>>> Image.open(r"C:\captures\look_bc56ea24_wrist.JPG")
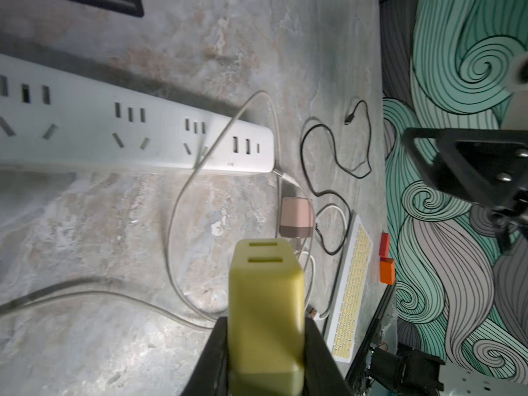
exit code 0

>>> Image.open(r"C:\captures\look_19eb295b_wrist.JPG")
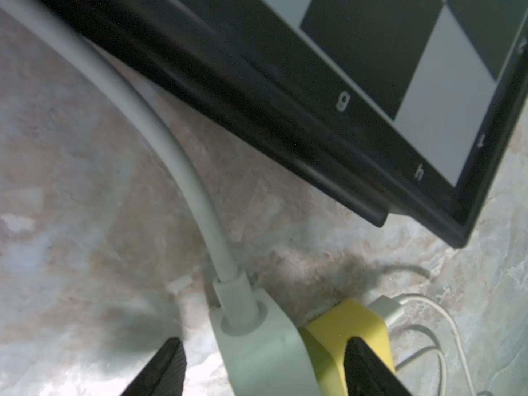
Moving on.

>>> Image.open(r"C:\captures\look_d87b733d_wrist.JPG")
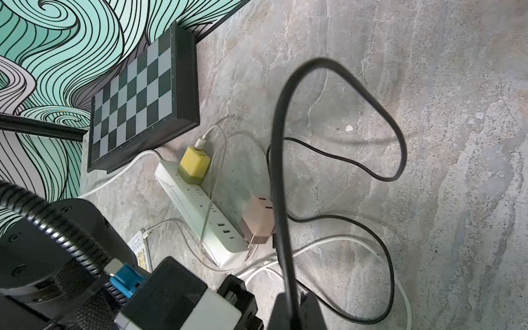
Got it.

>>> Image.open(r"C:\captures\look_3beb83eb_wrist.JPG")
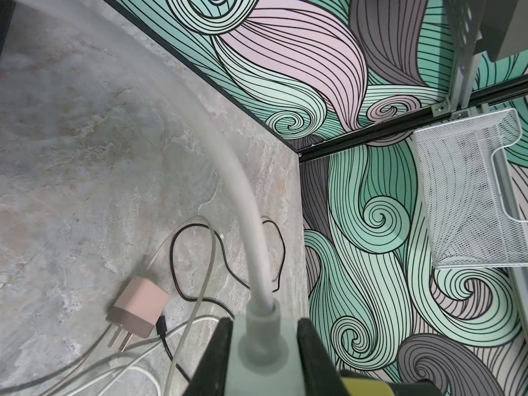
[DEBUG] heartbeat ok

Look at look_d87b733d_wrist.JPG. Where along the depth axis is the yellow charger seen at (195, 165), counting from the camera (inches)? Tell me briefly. It's about 17.0 inches away.
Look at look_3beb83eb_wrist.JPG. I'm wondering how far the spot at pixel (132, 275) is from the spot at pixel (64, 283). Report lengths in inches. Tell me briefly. Straight line: 2.3 inches.
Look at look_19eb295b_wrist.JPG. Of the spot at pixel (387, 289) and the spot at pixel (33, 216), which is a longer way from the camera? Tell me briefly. It would be the spot at pixel (387, 289).
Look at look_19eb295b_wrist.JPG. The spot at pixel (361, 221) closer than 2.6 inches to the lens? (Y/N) N.
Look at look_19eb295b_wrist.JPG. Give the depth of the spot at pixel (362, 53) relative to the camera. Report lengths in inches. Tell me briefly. Approximately 3.0 inches.
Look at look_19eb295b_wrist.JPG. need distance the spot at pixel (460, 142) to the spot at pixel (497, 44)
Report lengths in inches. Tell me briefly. About 1.5 inches apart.
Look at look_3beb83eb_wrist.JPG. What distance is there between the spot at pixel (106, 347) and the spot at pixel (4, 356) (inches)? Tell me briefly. Estimated: 2.8 inches.
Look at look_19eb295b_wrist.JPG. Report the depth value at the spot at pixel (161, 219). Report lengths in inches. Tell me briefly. Roughly 3.7 inches.
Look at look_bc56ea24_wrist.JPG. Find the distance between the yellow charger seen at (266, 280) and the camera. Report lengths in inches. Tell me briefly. Depth: 3.0 inches.
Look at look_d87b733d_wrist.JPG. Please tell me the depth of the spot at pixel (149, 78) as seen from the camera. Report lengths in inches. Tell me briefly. Approximately 20.8 inches.
